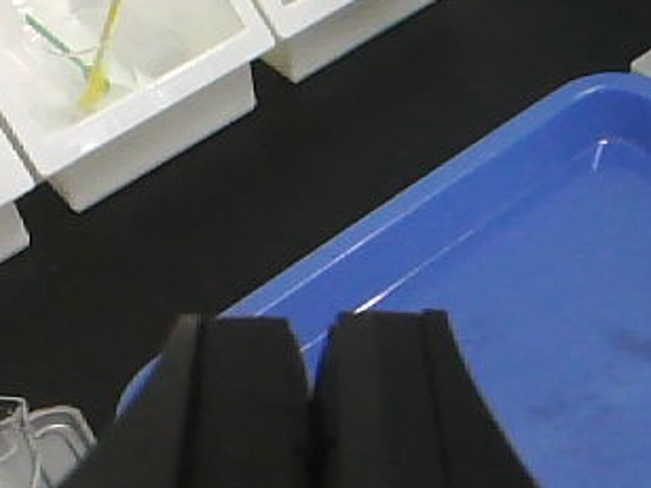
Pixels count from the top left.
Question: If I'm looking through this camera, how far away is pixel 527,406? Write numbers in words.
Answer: Forty-six centimetres

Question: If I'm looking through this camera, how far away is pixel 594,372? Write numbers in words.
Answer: Forty-seven centimetres

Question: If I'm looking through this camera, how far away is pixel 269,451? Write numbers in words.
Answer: Eleven centimetres

